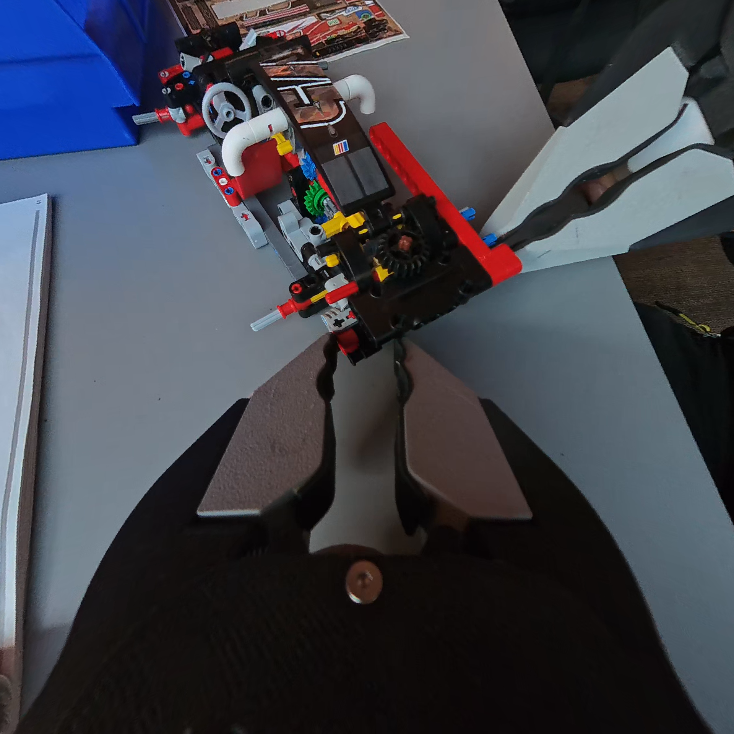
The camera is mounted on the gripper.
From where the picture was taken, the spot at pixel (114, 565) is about 55 millimeters away.
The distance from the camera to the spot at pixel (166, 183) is 200 millimeters.
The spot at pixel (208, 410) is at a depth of 155 millimeters.
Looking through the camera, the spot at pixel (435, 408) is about 90 millimeters away.
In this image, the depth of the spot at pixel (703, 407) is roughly 256 millimeters.
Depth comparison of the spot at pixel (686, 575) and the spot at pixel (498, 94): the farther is the spot at pixel (498, 94).
